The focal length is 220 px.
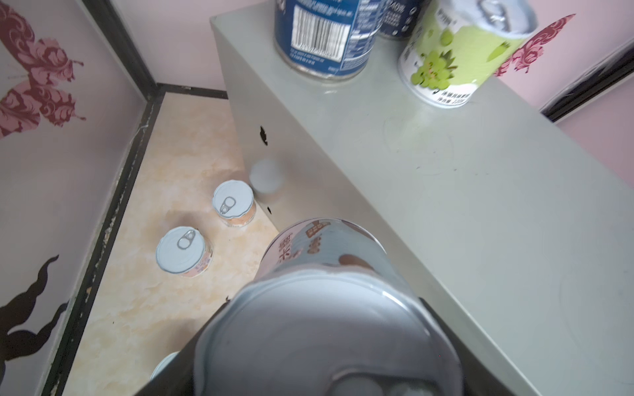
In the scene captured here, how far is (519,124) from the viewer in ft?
0.68

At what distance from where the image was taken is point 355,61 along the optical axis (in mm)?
172

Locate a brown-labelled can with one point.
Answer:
(326,274)

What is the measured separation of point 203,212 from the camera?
46.2 cm

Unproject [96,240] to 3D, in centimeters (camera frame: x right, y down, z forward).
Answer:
(-45.5, 9.9, 44.8)

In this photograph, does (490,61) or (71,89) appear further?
(71,89)

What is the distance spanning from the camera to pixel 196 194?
18.68 inches

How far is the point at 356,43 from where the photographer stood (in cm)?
15.7

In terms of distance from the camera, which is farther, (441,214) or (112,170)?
(112,170)

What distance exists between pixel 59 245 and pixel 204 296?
0.844 feet

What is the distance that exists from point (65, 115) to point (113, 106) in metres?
0.11

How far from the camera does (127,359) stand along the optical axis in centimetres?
35.1

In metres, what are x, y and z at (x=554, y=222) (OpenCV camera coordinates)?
(0.177, 0.024, 0.167)

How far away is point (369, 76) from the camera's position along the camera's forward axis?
0.20 metres

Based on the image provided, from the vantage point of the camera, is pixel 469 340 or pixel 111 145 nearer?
pixel 469 340

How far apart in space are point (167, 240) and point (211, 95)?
1.258ft

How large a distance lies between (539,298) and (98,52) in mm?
723

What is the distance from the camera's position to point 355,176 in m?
0.15
